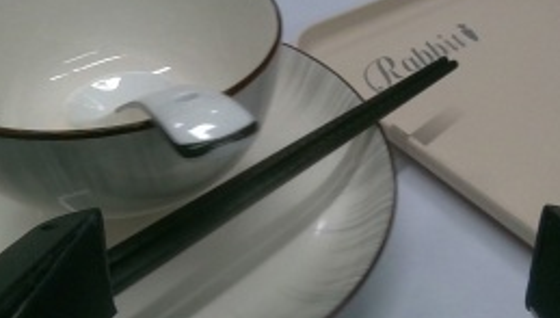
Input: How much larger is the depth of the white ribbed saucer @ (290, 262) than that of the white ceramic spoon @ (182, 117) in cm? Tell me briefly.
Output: Looks like 6.8 cm.
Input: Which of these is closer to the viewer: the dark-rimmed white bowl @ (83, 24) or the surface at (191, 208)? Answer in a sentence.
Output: The surface at (191, 208) sits closer.
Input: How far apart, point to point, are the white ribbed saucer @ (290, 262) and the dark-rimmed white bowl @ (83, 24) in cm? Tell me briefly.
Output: Best guess: 12.5 cm.
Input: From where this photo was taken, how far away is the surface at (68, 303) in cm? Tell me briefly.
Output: 7.3 cm from the camera.
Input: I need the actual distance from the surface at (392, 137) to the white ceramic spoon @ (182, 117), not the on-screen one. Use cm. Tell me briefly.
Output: 13.9 cm or so.
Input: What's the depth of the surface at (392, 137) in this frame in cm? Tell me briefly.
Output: Looks like 21.8 cm.
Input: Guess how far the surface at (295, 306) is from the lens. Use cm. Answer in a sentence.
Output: It's about 14.7 cm away.
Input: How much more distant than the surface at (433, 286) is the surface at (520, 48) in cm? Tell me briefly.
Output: 12.2 cm behind.
